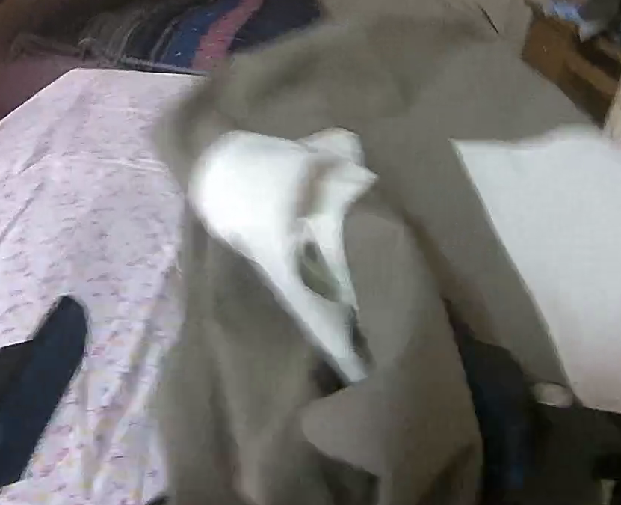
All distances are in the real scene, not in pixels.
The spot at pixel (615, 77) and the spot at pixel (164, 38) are 1.47 metres apart.
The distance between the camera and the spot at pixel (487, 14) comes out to 2.24 metres.
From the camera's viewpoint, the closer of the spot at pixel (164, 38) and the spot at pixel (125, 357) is the spot at pixel (125, 357).
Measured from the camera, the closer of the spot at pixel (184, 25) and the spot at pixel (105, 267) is the spot at pixel (105, 267).
